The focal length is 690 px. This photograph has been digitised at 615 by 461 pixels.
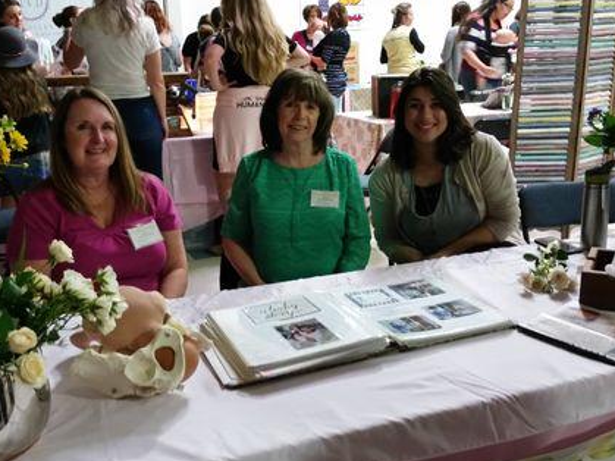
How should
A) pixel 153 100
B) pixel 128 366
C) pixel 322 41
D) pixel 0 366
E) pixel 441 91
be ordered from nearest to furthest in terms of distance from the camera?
pixel 0 366 < pixel 128 366 < pixel 441 91 < pixel 153 100 < pixel 322 41

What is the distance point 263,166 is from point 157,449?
1282 mm

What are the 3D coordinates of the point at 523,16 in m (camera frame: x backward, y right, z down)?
(-3.34, 1.04, -1.03)

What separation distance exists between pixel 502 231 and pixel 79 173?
129 centimetres

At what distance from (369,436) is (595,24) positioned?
2972 millimetres

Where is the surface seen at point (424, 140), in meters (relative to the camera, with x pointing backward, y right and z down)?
(-2.19, 0.37, -0.29)

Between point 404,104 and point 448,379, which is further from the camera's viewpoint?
point 404,104

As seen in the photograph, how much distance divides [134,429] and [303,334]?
0.38m

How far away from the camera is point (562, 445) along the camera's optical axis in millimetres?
1255

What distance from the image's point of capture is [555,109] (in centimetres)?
355

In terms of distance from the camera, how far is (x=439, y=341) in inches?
52.7

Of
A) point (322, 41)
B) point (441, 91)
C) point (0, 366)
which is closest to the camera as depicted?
point (0, 366)

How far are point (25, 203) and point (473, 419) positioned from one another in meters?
1.26

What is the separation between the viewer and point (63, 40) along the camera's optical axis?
199 inches

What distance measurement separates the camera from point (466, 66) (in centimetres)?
602

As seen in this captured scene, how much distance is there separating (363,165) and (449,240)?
2.33m

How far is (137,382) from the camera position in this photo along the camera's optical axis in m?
1.11

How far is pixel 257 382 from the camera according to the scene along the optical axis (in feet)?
3.87

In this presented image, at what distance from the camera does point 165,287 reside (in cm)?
195

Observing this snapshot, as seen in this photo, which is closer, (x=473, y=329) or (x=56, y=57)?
(x=473, y=329)

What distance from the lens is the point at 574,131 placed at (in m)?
3.58

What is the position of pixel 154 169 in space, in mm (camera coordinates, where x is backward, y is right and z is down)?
(-3520, -787, -314)

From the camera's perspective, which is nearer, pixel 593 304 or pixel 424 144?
pixel 593 304
